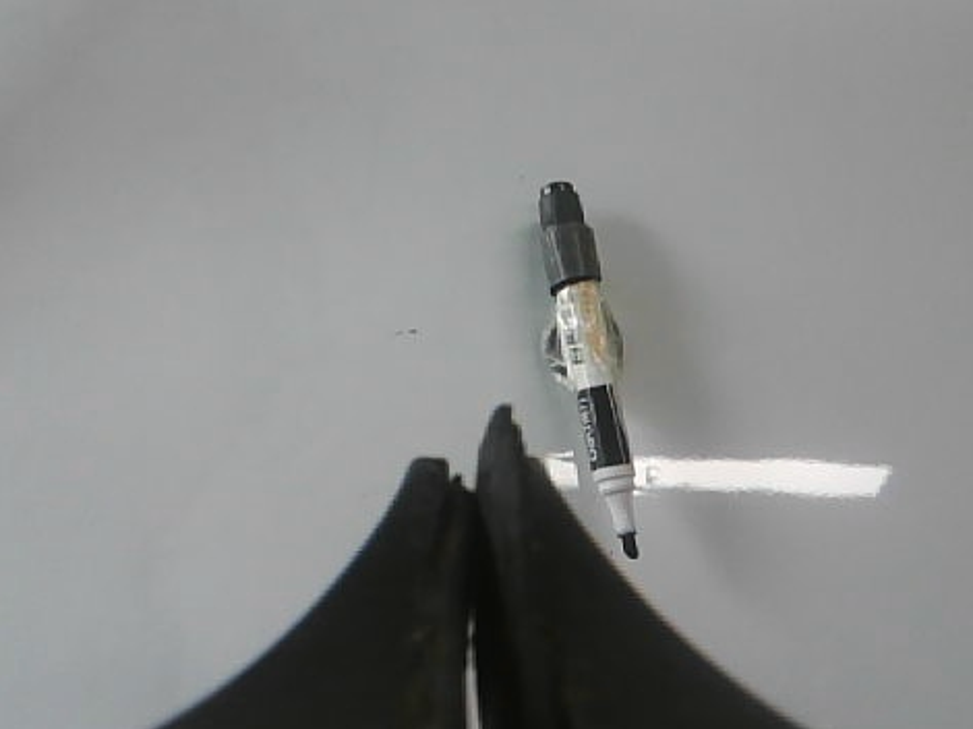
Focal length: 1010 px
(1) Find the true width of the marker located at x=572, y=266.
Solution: 18 mm.
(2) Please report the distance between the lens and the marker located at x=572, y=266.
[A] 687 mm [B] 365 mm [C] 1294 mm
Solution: [B]
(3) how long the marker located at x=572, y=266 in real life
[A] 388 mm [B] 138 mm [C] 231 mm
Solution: [B]
